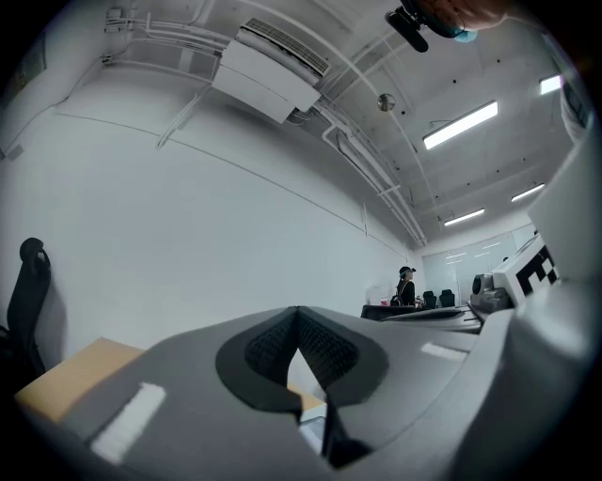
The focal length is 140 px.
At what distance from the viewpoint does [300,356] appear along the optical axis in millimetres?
940

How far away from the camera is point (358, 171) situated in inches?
70.74

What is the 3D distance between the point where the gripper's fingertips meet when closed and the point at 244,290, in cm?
89.0

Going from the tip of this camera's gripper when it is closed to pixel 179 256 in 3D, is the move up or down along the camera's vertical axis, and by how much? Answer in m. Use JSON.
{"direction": "down", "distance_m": 0.051}

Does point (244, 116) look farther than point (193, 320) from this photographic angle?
Yes

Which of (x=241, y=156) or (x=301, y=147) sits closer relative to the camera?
(x=241, y=156)

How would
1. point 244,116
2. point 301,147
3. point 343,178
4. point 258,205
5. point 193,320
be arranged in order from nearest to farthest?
point 193,320 → point 258,205 → point 244,116 → point 301,147 → point 343,178

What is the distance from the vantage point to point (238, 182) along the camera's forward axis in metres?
1.027

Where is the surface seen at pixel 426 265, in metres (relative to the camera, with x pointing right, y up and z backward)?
(4.779, -1.004, -4.263)

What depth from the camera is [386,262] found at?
8.086 feet

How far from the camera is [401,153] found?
2356mm

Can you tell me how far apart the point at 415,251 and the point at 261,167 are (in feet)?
20.015

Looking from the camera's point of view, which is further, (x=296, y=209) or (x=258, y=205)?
(x=296, y=209)

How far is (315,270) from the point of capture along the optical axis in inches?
51.02

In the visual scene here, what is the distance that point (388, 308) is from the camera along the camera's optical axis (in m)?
0.619

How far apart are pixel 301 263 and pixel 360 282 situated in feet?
3.287

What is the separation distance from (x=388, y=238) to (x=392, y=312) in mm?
2749

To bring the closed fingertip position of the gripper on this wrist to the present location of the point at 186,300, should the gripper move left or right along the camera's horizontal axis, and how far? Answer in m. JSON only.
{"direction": "left", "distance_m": 0.644}

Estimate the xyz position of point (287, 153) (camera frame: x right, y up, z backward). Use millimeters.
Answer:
(-142, 987, -1492)

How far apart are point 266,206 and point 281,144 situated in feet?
2.991

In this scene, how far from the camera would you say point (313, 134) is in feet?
5.917

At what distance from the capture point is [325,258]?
1.425 metres

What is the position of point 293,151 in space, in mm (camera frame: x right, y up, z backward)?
(-71, 1072, -1580)

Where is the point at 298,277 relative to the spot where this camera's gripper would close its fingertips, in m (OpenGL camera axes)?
(-0.017, -0.271, -1.050)

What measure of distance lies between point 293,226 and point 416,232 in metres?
4.123

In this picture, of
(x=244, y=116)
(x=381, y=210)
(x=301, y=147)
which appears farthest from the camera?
(x=381, y=210)

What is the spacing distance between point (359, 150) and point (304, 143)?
0.786 metres
